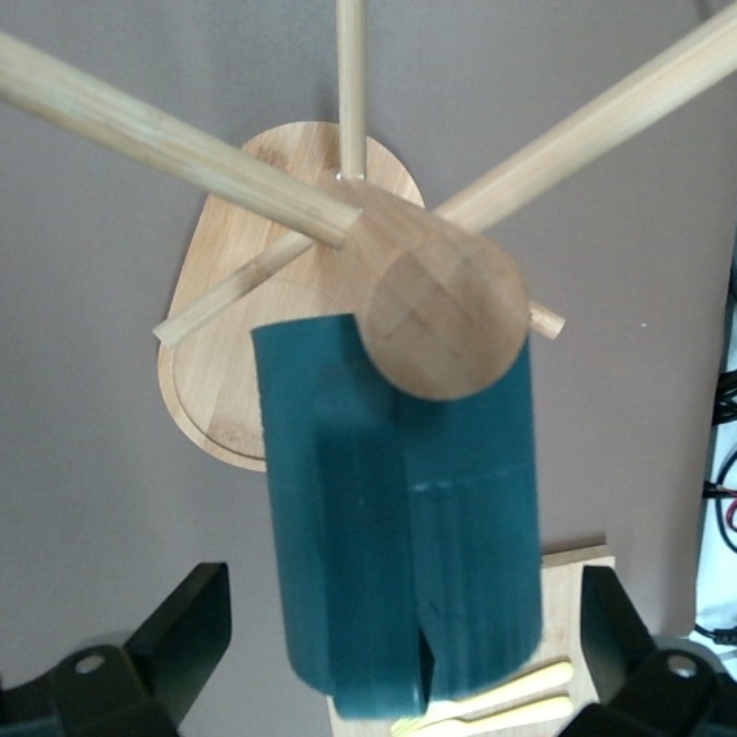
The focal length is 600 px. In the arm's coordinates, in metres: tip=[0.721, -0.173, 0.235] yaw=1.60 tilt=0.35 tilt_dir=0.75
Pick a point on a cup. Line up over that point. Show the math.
Cup: at (398, 524)
Where the gripper would land: (405, 600)
Error right in the image ≈ -0.005 m
Error up in the image ≈ 0.043 m
Image right, in the arm's axes = (cos(yaw), sin(yaw)) = (cos(1.60), sin(1.60)) = (-0.029, 1.000)
Image up, in the arm's axes = (-sin(yaw), cos(yaw)) = (-1.000, -0.029)
Move = error right * image right + error up * image up = -0.005 * (-0.029, 1.000) + 0.043 * (-1.000, -0.029) = (-0.043, -0.006) m
New position = tip + move = (0.721, -0.173) + (-0.043, -0.006) = (0.678, -0.179) m
Distance to move = sqrt((-0.043)^2 + (-0.006)^2) = 0.043 m
Already lined up (within 0.02 m)? 0.043 >= 0.02, so no
